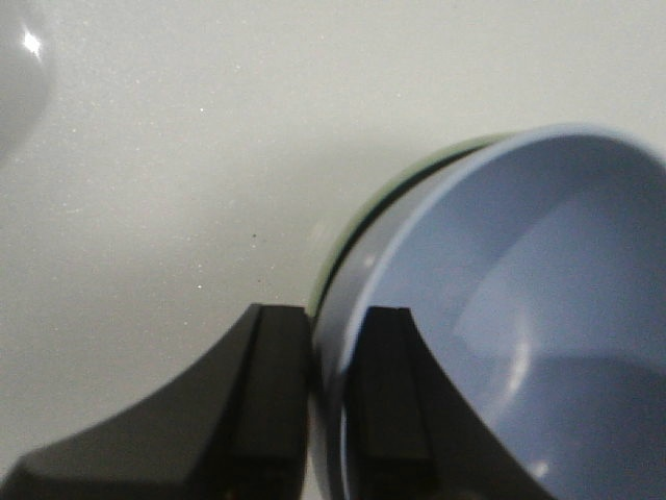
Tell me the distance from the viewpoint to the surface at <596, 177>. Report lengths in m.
Somewhere near 0.149 m.
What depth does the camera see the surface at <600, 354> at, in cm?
Maybe 16.7 cm.
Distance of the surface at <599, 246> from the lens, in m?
The surface at <599, 246> sits about 0.162 m away.
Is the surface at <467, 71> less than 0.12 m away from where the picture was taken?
no
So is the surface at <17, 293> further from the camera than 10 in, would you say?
no
